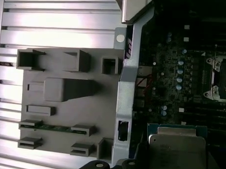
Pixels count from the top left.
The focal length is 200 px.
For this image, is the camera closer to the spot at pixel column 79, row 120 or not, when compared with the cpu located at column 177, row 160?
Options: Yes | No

No

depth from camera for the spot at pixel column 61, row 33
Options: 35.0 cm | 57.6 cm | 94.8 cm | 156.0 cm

35.0 cm

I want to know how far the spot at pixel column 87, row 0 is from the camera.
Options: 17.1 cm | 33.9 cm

33.9 cm

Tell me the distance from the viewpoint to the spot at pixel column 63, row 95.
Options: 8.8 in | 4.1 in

8.8 in

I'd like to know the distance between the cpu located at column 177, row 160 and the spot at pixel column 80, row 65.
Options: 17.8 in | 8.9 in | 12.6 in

8.9 in

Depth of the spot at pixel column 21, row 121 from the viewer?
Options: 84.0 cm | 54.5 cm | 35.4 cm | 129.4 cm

35.4 cm

